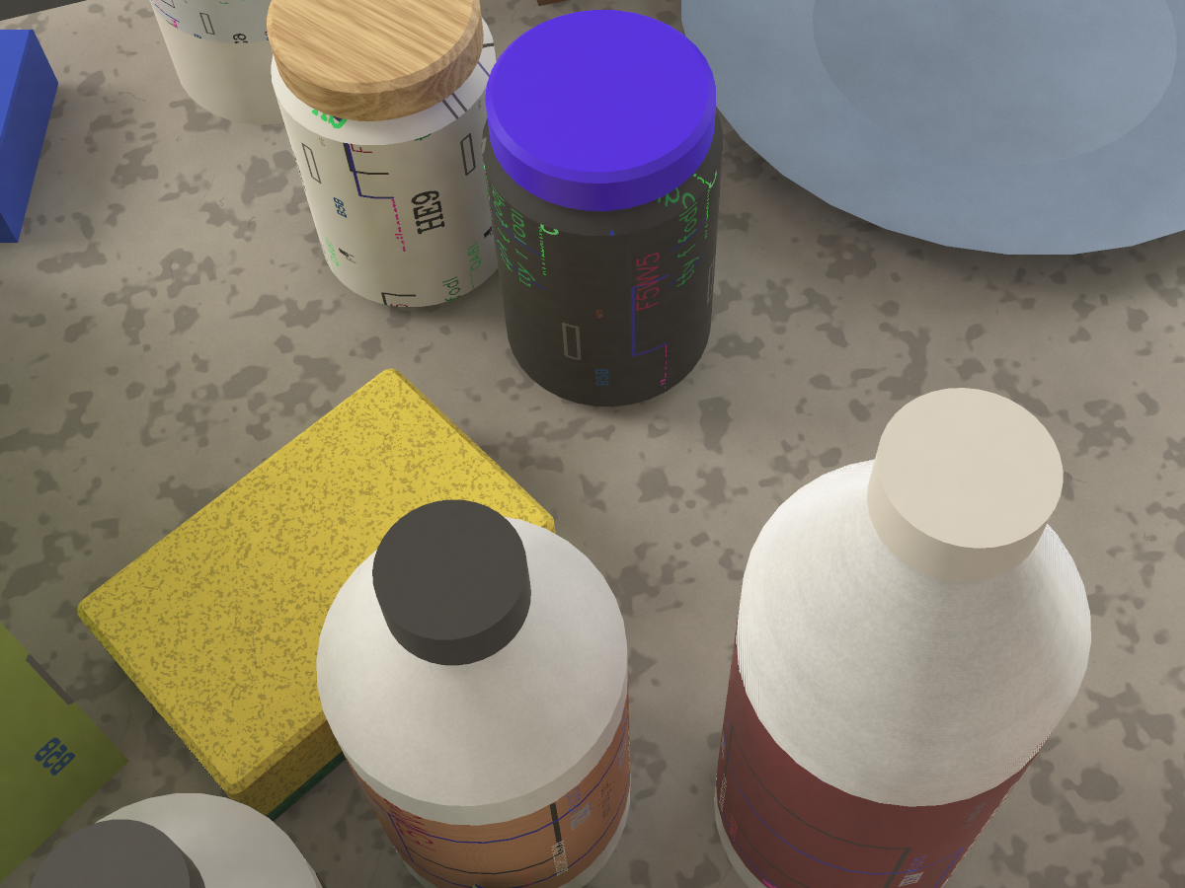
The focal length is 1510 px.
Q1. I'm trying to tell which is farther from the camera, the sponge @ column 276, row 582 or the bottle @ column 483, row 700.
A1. The sponge.

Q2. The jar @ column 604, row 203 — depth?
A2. Roughly 38.8 centimetres.

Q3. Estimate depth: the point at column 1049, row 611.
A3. Roughly 27.4 centimetres.

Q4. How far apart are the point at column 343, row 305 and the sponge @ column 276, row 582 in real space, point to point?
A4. Roughly 12.1 centimetres.

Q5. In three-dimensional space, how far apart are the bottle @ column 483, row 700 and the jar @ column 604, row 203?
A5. Roughly 14.3 centimetres.

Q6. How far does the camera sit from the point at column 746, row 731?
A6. Roughly 32.3 centimetres.

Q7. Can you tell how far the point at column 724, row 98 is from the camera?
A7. Roughly 51.8 centimetres.

